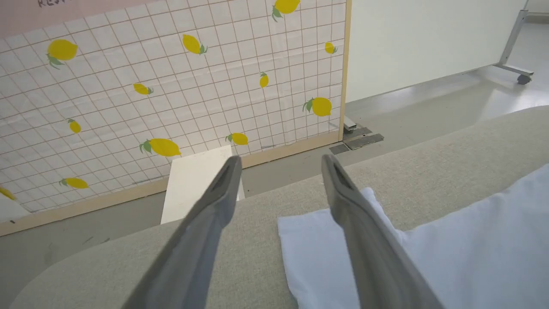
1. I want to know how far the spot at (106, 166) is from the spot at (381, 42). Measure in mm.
About 1183 mm.
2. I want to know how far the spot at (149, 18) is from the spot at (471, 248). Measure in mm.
About 735 mm.
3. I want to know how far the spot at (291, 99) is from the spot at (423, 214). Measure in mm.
About 574 mm.
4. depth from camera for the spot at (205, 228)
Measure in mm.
About 71 mm.
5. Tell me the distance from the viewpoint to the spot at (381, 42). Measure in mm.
About 883 mm.
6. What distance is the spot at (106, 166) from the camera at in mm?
About 716 mm.
